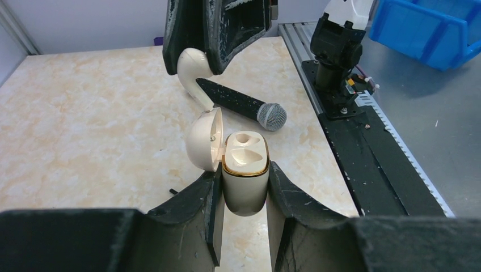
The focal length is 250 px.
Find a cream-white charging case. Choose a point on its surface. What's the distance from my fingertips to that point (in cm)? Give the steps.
Where the fingertips would meet: at (244, 167), depth: about 14.9 cm
Cream-white charging case: at (241, 152), depth: about 12.0 cm
Ahead = object depth - fingertip depth = 12.0 - 14.9 = -2.9 cm
Right of the fingertips: about -0.2 cm
Down from the fingertips: about -1.1 cm
Total distance = sqrt(ahead^2 + right^2 + down^2) = sqrt((-2.9)^2 + (-0.2)^2 + (-1.1)^2) = 3.1 cm
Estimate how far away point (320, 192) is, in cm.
38.2
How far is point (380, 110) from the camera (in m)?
0.491
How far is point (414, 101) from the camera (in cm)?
50.8
